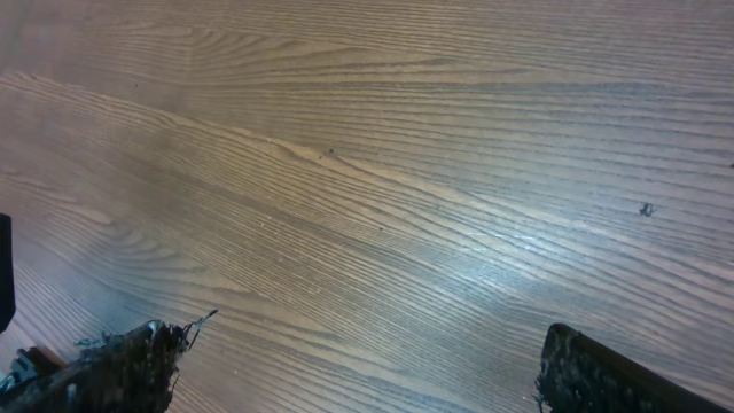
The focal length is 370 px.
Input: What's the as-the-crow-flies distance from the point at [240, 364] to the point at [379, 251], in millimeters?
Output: 191
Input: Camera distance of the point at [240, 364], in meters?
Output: 0.385
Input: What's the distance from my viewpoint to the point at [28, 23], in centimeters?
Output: 70.9
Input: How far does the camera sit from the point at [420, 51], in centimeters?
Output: 37.2
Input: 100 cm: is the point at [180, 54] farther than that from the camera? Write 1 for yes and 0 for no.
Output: 0
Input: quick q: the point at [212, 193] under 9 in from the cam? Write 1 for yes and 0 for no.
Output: 0
